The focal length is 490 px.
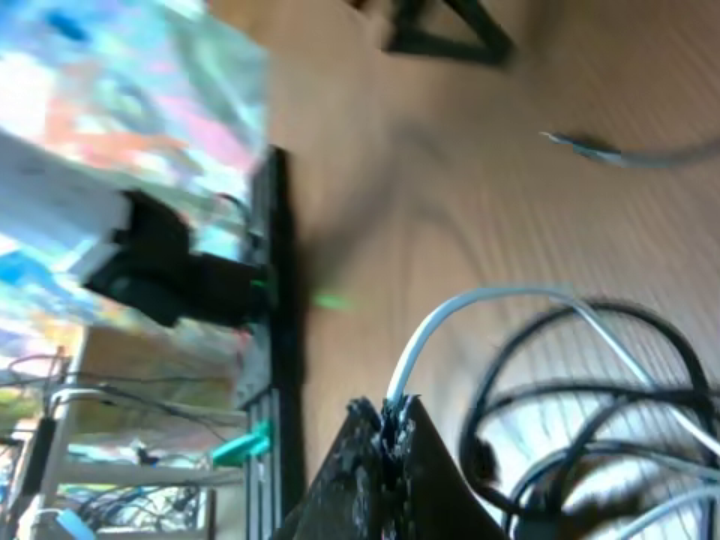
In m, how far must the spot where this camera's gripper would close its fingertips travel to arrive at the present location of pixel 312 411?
0.302

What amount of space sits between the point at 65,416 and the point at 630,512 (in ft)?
4.847

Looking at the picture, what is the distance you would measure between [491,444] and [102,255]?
0.296 metres

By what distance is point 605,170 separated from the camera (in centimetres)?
23.2

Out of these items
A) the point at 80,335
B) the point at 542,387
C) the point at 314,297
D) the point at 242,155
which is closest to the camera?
the point at 542,387

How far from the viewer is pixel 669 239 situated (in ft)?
0.651

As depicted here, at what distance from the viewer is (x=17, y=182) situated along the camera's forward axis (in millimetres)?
325

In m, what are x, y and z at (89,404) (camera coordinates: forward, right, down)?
(1.382, -0.757, 0.376)

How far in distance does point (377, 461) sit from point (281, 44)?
2.542ft

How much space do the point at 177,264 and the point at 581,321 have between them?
12.16 inches

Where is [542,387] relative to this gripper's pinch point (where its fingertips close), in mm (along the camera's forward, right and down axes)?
(133, 83, 21)

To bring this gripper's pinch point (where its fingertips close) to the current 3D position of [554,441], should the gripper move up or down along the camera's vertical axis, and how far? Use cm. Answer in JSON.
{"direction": "down", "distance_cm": 4.3}

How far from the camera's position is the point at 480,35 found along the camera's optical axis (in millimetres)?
285

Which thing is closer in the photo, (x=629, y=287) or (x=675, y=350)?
(x=675, y=350)

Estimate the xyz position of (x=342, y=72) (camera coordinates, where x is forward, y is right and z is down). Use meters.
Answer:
(0.521, -0.018, -0.211)

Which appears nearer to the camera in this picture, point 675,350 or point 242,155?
point 675,350

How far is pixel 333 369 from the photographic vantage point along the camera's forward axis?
376 millimetres

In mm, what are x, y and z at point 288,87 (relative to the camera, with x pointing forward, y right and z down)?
(651, -95, -243)

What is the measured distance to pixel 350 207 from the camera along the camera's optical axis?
1.401ft

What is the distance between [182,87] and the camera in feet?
2.999

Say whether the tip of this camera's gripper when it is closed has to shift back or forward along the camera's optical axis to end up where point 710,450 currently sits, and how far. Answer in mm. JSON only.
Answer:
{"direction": "forward", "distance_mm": 72}

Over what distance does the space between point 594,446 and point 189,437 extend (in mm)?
1620

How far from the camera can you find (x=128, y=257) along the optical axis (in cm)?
37.0

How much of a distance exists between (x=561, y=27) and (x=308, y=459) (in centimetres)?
34.0

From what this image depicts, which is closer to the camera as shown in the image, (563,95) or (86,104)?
(563,95)

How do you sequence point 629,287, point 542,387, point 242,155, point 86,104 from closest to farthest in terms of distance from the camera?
point 629,287 < point 542,387 < point 86,104 < point 242,155

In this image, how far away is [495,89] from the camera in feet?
1.028
